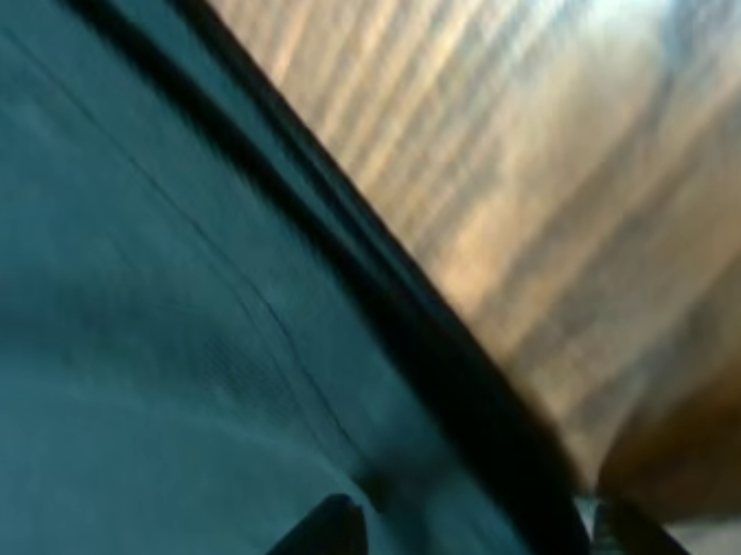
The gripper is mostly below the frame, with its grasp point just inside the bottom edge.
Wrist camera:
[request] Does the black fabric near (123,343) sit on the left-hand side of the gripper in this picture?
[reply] Yes
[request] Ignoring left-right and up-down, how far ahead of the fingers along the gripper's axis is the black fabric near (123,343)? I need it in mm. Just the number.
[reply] 44
